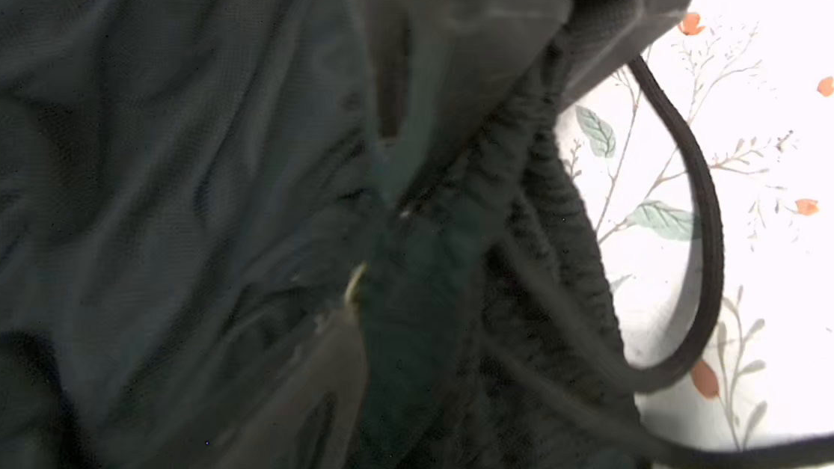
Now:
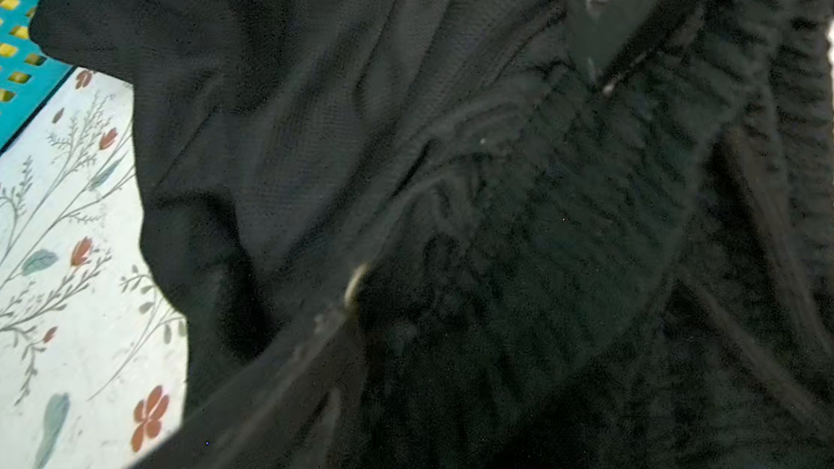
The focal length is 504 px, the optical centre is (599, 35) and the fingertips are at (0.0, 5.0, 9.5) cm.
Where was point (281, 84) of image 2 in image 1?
[106, 200]
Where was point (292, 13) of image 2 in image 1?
[114, 118]
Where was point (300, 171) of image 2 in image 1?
[132, 297]
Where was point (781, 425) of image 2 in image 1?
[582, 438]
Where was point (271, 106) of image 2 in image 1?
[93, 227]
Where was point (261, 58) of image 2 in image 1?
[76, 172]
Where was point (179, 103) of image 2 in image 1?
out of view
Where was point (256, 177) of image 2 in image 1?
[80, 309]
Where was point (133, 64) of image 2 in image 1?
out of view
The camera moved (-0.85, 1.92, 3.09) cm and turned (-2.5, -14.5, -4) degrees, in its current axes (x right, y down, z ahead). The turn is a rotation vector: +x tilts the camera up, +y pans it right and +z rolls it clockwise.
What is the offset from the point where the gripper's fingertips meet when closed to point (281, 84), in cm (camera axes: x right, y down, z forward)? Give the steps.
Same point in image 1: (106, 200)
Lens distortion: small, but non-square pixels can throw off triangulation
Depth by eye ≈ 19.4 cm
Right of the camera = (x − centre x) × depth / focal length = (281 − 599) × 19.4 / 504 = -12.2 cm
Down from the camera = (y − centre y) × depth / focal length = (84 − 35) × 19.4 / 504 = 1.9 cm
Offset = (right, down, depth) − fingertips = (-12.2, 1.9, 19.4) − (0.0, 5.0, 9.5) = (-12.2, -3.1, 9.9) cm
Is that point where the fingertips would close? no
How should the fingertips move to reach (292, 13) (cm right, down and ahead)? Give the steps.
Same point in image 1: (114, 118)
Lens distortion: small, but non-square pixels can throw off triangulation
Depth by eye ≈ 22.0 cm
Right of the camera = (x − centre x) × depth / focal length = (292 − 599) × 22.0 / 504 = -13.4 cm
Down from the camera = (y − centre y) × depth / focal length = (13 − 35) × 22.0 / 504 = -1.0 cm
Offset = (right, down, depth) − fingertips = (-13.4, -1.0, 22.0) − (0.0, 5.0, 9.5) = (-13.4, -6.0, 12.5) cm
Is that point where the fingertips would close? no
